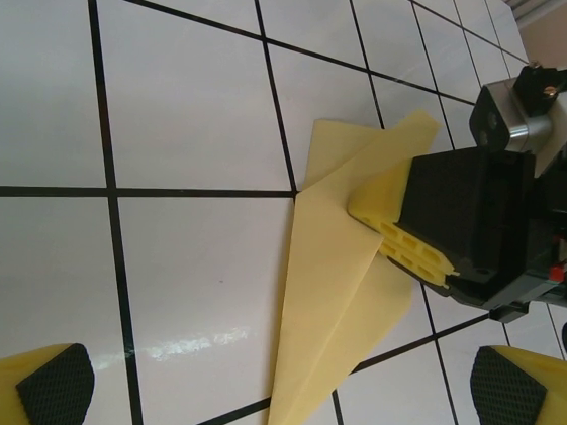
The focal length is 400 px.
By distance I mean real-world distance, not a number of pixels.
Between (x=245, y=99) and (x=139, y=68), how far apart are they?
0.192 feet

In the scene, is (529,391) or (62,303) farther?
(62,303)

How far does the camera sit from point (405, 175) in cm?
19.8

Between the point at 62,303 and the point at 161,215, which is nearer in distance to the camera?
the point at 62,303

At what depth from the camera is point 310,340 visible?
0.203m

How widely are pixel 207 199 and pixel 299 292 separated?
6.8 centimetres

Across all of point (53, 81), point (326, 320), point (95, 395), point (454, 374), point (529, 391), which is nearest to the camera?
point (529, 391)

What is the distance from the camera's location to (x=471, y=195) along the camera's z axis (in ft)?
0.596

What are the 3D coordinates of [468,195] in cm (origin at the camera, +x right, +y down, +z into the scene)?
(8.4, -0.8, 18.2)

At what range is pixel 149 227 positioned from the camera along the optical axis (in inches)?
6.66

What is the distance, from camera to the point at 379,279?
0.822ft

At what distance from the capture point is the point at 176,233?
17.6 centimetres

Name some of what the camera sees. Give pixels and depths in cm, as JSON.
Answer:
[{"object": "plane", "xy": [334, 307], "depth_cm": 21.5}]

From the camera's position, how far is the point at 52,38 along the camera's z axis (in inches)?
6.51

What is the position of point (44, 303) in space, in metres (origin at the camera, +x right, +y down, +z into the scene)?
(-0.084, 0.032, 0.138)

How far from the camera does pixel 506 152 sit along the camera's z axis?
191mm

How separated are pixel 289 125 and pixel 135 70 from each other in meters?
0.091

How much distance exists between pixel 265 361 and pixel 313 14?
23.5 cm
